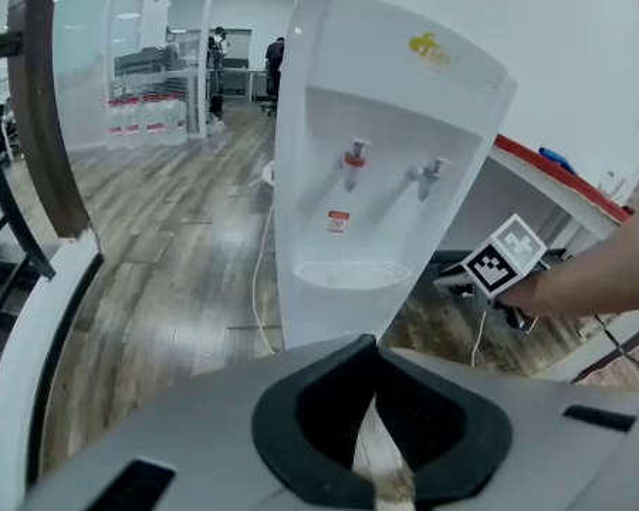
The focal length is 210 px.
**Question:** What's the distance between the point at (504, 176) and the point at (413, 254), in centimetres? Reply in plain English.
**Answer:** Roughly 77.1 centimeters in a straight line.

**Question:** What's the distance between the point at (250, 168) and the point at (182, 224), in centimetres? Reply in plain English.
**Answer:** Roughly 87.8 centimeters in a straight line.

**Question:** What's the distance between the point at (544, 129) and the point at (233, 101), in centimetres? Reply in plain English.
**Answer:** Roughly 637.8 centimeters in a straight line.

**Question:** Guess how far the point at (413, 254) is from the lens. I need it in centimetres. Reply in plain English.
**Answer:** Depth: 40.2 centimeters.

**Question:** Please report the distance between the lens and the point at (233, 101). I need it in centimetres. Reply in plain English.
**Answer:** The point at (233, 101) sits about 478.5 centimeters away.

**Question:** Compared with the point at (504, 176), is the point at (550, 294) closer to the camera? Return a boolean.
**Answer:** True

**Question:** Guess how far the point at (182, 224) is from the lens. I need it in centimetres. Reply in plain English.
**Answer:** The point at (182, 224) sits about 117.1 centimeters away.

